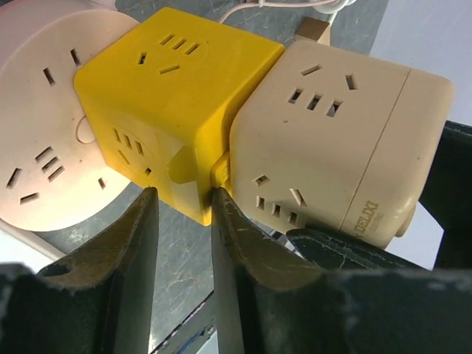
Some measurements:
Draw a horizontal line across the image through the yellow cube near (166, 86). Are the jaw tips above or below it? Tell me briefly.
In the image, the jaw tips are below the yellow cube near (166, 86).
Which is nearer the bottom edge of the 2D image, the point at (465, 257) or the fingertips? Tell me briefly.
The point at (465, 257) is nearer the bottom of the 2D image than the fingertips.
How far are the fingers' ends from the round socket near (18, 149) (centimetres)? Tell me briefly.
Around 6.3 cm to the round socket near (18, 149).
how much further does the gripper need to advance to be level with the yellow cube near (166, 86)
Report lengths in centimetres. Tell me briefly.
1.9 cm ahead.
